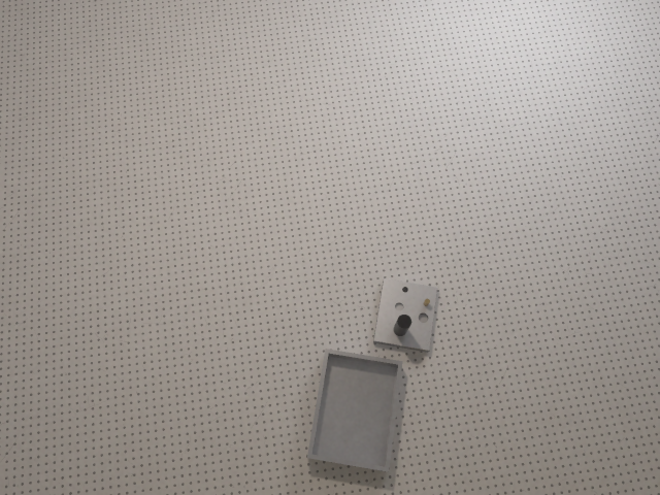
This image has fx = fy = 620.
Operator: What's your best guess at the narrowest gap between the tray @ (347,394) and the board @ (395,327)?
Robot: About 2.3 centimetres.
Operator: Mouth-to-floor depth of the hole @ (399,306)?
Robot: About 0.5 centimetres.
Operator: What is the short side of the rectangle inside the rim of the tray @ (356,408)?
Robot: About 9.3 centimetres.
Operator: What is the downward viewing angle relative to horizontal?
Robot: About 71°.
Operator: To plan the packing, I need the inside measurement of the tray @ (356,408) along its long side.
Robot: About 12.9 centimetres.
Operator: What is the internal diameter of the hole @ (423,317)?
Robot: About 1.4 centimetres.
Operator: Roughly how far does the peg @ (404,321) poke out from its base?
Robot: About 5.2 centimetres.
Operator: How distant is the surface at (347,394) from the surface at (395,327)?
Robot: About 11.1 centimetres.
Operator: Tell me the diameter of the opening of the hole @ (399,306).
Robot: About 1.2 centimetres.
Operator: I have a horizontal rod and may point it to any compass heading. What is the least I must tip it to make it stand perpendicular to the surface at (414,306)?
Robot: About 90°.
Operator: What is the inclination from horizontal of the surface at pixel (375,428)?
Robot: About 0°.
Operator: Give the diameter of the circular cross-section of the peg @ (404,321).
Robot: About 1.9 centimetres.
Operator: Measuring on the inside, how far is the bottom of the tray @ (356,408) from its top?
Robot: About 2.4 centimetres.
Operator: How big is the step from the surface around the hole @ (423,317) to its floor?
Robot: About 0.8 centimetres.
